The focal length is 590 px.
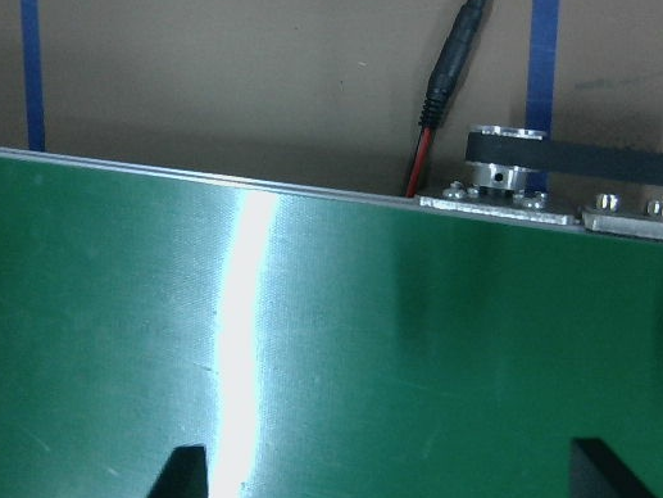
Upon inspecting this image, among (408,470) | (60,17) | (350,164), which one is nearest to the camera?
(408,470)

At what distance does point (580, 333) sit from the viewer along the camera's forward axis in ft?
0.600

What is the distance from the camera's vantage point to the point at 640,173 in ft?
0.592

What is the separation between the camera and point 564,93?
9.23 inches

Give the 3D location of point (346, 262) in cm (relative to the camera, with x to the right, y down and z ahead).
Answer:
(0.5, 0.5, 20.0)

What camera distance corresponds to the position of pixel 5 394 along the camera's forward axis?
9.81 inches

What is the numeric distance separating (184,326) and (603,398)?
145mm

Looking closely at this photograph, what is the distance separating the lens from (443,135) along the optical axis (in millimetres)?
250

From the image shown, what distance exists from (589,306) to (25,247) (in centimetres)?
20.8

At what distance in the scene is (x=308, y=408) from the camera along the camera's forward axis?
21.3 centimetres

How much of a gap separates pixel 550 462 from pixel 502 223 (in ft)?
0.261

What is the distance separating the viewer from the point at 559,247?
179 millimetres

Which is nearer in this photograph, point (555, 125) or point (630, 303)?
point (630, 303)

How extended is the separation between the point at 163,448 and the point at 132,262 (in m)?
0.073

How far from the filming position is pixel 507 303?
187mm

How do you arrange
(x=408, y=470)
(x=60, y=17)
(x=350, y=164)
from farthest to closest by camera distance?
(x=60, y=17) → (x=350, y=164) → (x=408, y=470)

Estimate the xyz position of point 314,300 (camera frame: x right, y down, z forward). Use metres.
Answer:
(-0.006, 0.018, 0.206)

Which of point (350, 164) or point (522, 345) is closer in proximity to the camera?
point (522, 345)

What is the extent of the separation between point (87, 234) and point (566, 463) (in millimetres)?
187

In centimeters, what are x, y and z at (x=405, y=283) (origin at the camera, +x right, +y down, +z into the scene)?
(2.5, 1.1, 19.6)

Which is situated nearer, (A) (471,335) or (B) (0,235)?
(A) (471,335)

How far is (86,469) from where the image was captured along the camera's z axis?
0.799 feet
